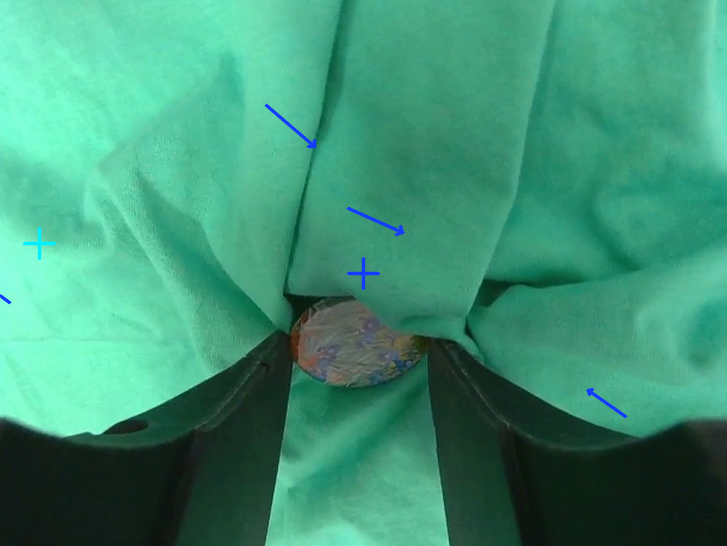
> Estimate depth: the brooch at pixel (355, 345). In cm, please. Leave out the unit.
13.6
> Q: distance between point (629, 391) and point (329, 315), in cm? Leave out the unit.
8.5
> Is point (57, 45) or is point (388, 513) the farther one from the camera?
point (388, 513)
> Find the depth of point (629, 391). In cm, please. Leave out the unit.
12.6
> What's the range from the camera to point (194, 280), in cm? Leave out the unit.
14.0
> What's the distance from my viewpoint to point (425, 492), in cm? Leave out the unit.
15.4
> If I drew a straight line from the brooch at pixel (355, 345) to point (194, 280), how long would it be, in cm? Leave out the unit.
5.2
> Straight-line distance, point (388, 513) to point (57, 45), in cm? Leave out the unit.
17.8
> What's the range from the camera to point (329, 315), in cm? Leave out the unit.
13.3
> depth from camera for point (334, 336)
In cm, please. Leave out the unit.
13.5
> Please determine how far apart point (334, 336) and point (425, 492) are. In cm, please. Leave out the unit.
6.5
